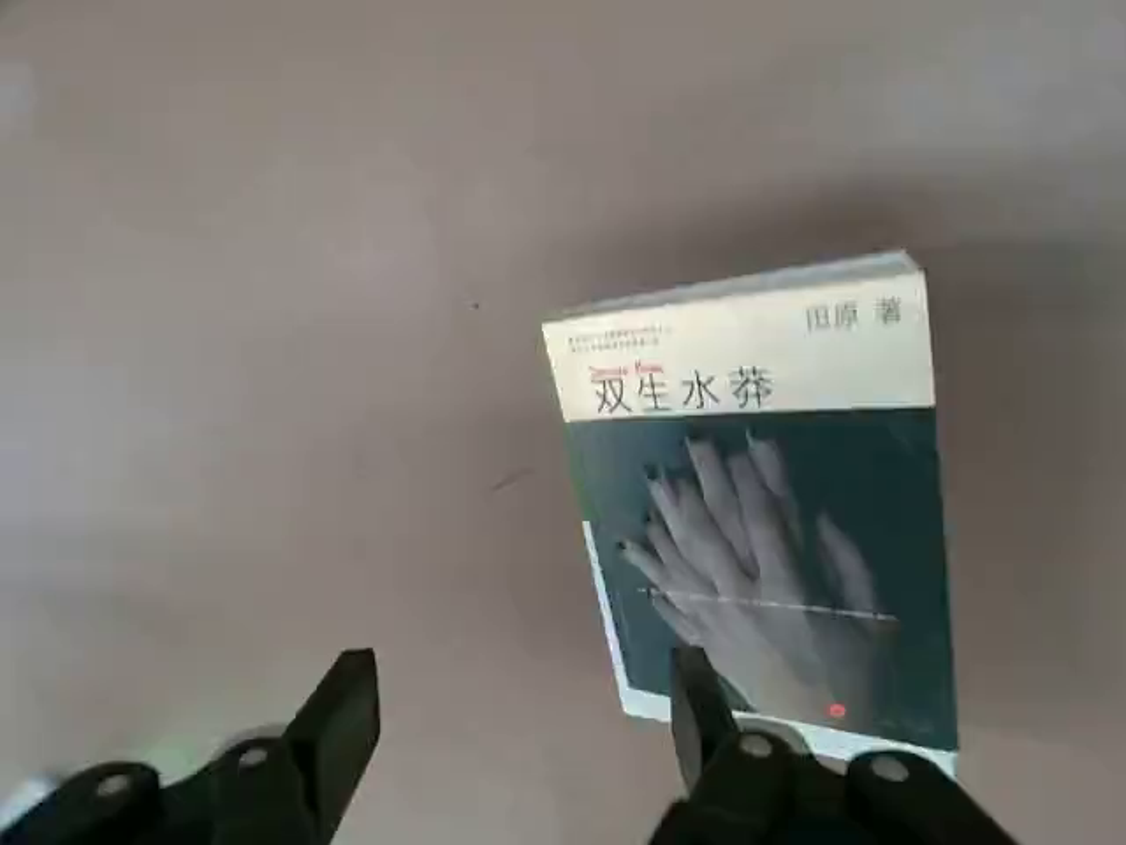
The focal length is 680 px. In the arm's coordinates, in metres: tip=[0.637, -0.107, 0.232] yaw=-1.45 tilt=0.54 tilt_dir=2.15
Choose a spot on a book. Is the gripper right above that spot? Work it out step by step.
Book: pixel (766, 511)
Where the gripper would land: (735, 430)
Offset right in the picture ≈ 0.017 m
Offset up in the picture ≈ -0.037 m
Picture right, in the arm's axes = (cos(yaw), sin(yaw)) = (cos(-1.45), sin(-1.45)) = (0.121, -0.993)
Picture up, in the arm's axes = (-sin(yaw), cos(yaw)) = (0.993, 0.121)
Move = offset right × picture right + offset up × picture up = 0.017 × (0.121, -0.993) + (-0.037) × (0.993, 0.121) = (-0.035, -0.021) m
Target = tip + move = (0.637, -0.107) + (-0.035, -0.021) = (0.602, -0.128) m
Length of the move = √((-0.035)² + (-0.021)²) = 0.041 m
Lined up (within 0.02 m)? 0.041 ≥ 0.02, so no
